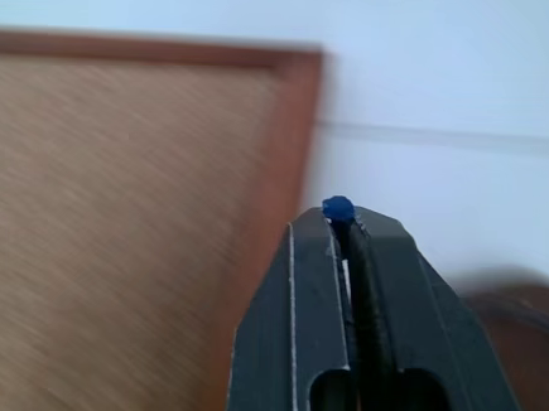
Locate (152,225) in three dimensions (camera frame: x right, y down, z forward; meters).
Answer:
(-0.041, 0.007, 0.170)

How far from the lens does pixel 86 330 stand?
14.8cm

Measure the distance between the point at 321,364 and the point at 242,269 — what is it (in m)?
0.098

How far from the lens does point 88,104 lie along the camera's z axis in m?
0.210

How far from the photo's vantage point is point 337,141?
19.9 cm

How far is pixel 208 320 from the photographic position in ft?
0.483

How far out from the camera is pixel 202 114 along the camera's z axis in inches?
7.90

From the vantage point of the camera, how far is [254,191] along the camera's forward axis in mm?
175

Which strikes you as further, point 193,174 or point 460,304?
point 193,174

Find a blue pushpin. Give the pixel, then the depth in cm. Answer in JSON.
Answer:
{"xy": [337, 208], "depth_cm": 9.6}

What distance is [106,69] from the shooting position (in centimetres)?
22.2

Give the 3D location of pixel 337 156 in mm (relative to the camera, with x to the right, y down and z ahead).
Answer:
(25, -19, 194)

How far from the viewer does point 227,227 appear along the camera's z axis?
0.548 ft

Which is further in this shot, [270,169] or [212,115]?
[212,115]

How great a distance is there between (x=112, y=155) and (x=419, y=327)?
0.506ft

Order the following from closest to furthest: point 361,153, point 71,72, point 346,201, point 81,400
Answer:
point 346,201 < point 81,400 < point 361,153 < point 71,72

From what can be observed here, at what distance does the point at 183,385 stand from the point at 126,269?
4.3 cm
